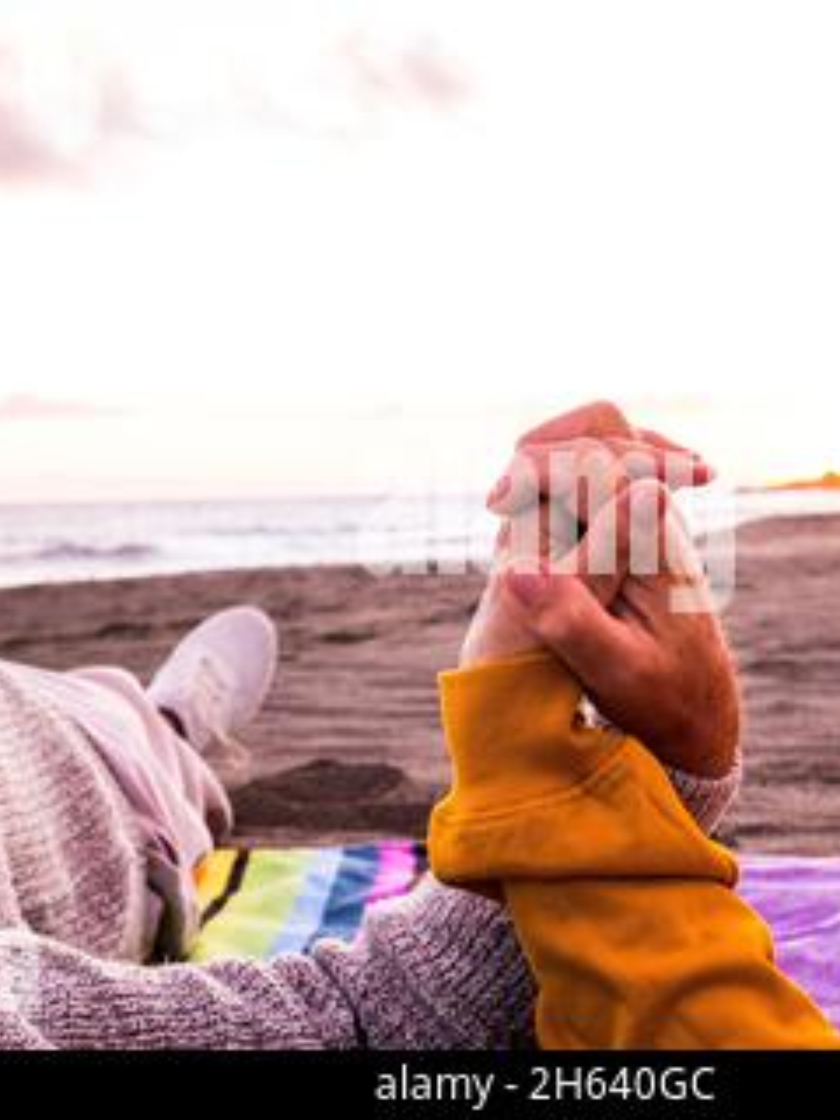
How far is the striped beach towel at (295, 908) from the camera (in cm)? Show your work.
Edges: (200, 893), (419, 880)
Physical span ≈ 27.3 cm
Apparent span = √((419 − 200)² + (893 − 880)²) = 219 px
Focal length ≈ 1400 px
Depth = focal length × physical span ÷ apparent span = 1400 × 27.3 ÷ 219 = 174.5 cm
